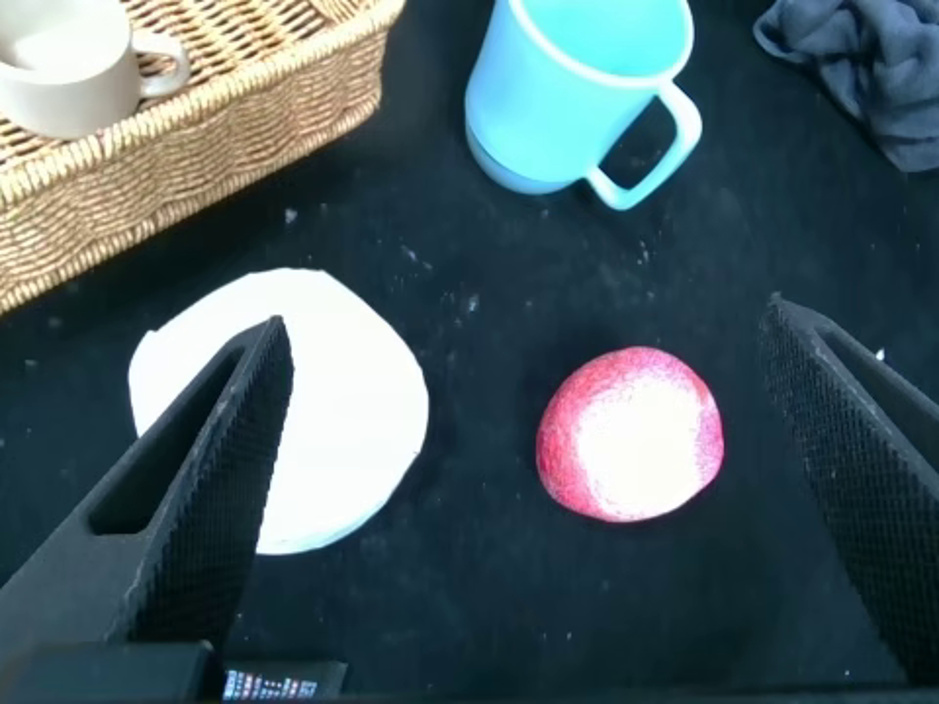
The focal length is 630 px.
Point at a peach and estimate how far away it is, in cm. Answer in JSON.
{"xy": [630, 435], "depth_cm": 22.7}
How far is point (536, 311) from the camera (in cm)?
29.6
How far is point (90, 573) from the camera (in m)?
0.067
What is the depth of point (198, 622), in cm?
7.9
